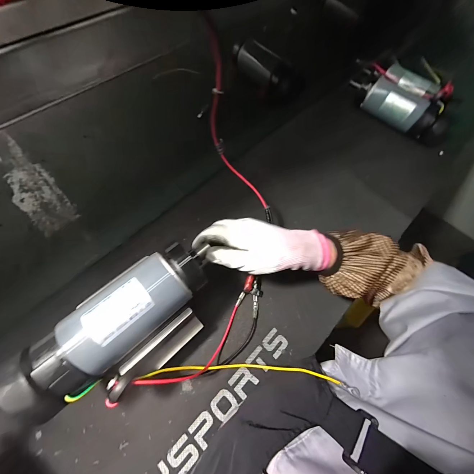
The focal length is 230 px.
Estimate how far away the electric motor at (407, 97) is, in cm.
54.8
